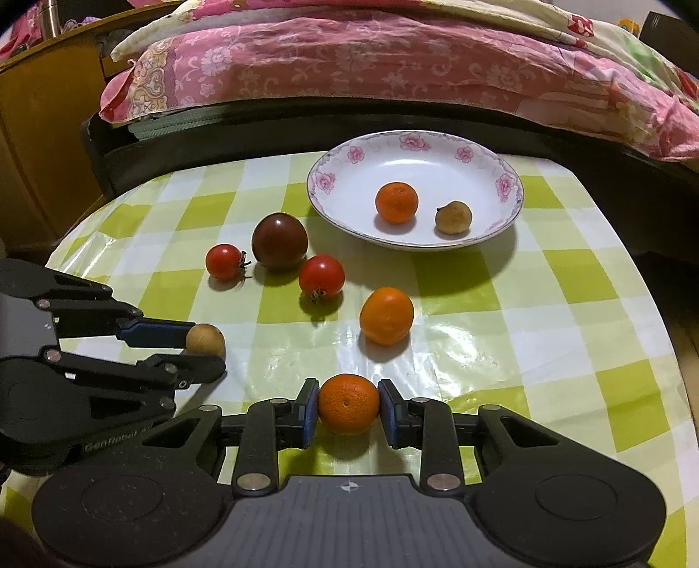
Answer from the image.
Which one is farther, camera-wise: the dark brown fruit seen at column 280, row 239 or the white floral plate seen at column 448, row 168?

The white floral plate

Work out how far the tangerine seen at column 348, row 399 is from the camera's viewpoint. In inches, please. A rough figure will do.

~5in

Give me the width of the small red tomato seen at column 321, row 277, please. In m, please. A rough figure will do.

~0.03m

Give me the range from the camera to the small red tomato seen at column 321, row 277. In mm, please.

~203mm

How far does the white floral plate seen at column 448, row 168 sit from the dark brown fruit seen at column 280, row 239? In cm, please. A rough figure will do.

~19cm

